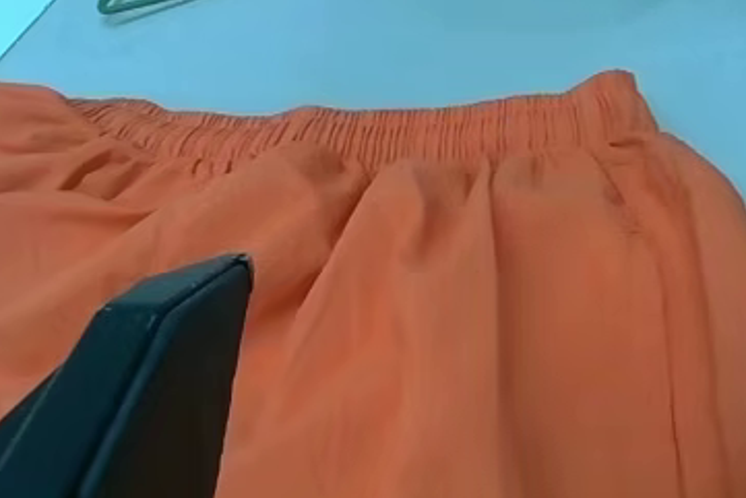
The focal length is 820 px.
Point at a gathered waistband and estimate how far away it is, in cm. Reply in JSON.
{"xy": [602, 110], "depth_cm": 29.3}
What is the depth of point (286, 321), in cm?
26.1
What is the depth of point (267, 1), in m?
0.428
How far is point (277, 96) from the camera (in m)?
0.372
